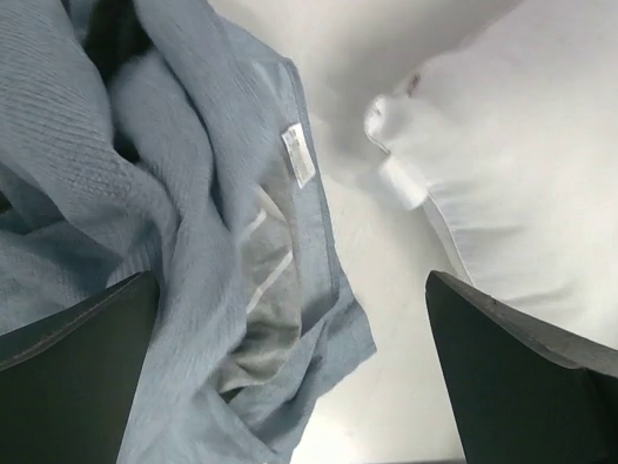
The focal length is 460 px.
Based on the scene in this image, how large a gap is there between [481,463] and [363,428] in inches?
20.49

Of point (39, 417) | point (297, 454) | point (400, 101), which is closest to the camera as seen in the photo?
point (39, 417)

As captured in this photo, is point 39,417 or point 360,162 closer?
point 39,417

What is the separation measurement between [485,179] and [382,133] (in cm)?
8.8

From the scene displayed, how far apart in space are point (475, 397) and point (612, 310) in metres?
0.385

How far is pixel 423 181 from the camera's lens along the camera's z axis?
37.3 centimetres

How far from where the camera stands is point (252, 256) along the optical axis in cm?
39.1

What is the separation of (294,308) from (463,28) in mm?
340

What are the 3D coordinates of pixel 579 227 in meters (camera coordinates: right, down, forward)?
(0.223, -0.004, 0.384)

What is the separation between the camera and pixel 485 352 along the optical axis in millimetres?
105

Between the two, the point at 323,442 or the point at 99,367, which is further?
the point at 323,442

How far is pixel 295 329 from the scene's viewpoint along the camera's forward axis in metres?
0.417

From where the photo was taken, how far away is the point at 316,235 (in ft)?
1.456

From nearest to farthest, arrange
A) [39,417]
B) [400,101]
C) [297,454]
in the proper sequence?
1. [39,417]
2. [400,101]
3. [297,454]

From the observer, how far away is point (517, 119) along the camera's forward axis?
0.345 meters

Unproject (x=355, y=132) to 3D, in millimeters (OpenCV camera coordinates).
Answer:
(45, -98, 454)

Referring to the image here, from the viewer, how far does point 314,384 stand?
0.464 meters

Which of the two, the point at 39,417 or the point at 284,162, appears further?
the point at 284,162

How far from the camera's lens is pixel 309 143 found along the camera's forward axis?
407 mm

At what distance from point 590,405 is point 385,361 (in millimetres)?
528

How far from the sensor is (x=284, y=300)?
40.9cm

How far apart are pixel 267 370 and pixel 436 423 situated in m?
0.368

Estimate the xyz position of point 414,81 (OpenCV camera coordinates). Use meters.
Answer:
(0.082, -0.118, 0.361)
